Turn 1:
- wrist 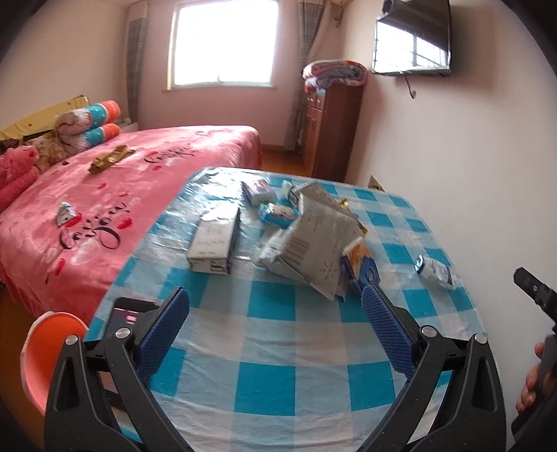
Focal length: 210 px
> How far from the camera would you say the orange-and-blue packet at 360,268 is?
about 0.260 metres
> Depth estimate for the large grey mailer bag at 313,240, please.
about 0.258 metres
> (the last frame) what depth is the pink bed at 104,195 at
about 0.622 metres
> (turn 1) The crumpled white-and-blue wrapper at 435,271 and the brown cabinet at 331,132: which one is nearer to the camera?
the crumpled white-and-blue wrapper
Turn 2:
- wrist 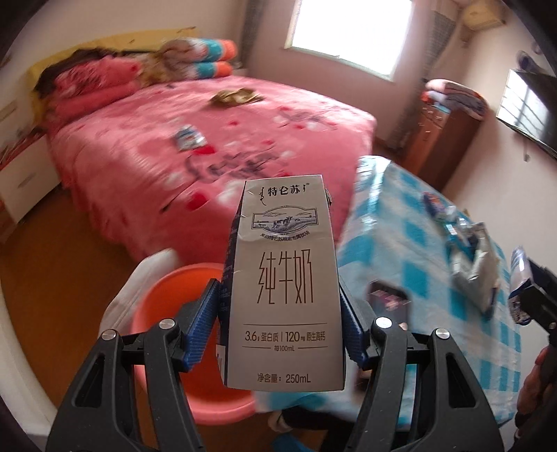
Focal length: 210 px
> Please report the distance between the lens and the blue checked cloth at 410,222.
about 0.351 metres
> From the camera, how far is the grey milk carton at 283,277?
about 0.102 metres
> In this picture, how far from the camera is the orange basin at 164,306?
about 0.275 metres
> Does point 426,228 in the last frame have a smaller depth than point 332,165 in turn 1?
yes
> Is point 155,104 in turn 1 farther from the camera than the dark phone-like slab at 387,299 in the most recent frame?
yes
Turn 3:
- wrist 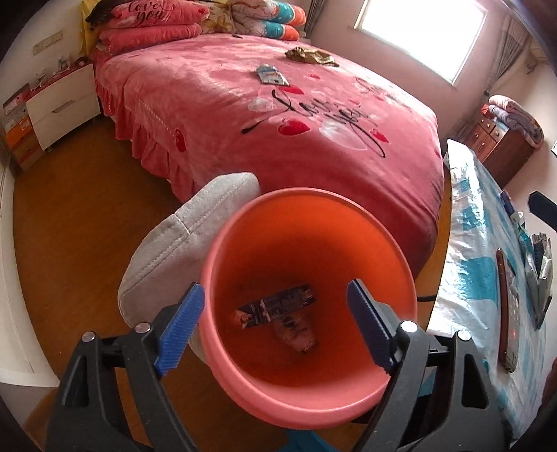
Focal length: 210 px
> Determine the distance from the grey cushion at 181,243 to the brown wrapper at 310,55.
about 1.050 metres
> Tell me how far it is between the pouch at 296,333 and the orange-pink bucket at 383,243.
about 0.176 metres
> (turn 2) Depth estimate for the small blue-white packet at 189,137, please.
about 0.612 metres
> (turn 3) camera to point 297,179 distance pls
about 0.327 metres
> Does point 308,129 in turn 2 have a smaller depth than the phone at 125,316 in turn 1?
no
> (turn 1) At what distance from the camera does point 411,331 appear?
about 0.065 metres
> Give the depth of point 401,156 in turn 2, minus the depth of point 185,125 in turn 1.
-0.390 metres
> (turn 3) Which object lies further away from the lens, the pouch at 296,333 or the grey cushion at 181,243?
the pouch
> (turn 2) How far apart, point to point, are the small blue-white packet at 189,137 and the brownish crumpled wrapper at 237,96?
about 0.530 metres
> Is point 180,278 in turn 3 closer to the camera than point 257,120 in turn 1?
yes
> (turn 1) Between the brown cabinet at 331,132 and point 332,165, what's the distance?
about 0.290 metres
